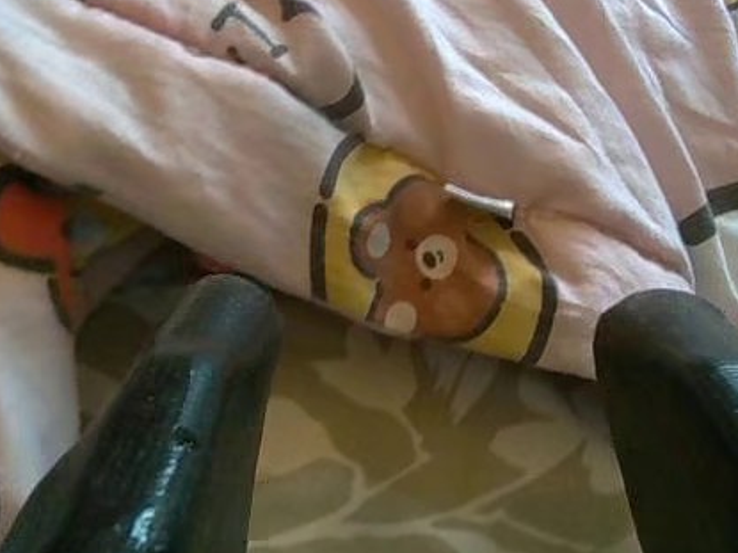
Quick one: depth of point (326, 550) (inches)?

About 7.8 inches

Where along the depth axis is point (470, 32), counting from the camera (inches)?

About 8.5 inches

depth from camera for point (616, 324)
[inches]

About 3.8 inches

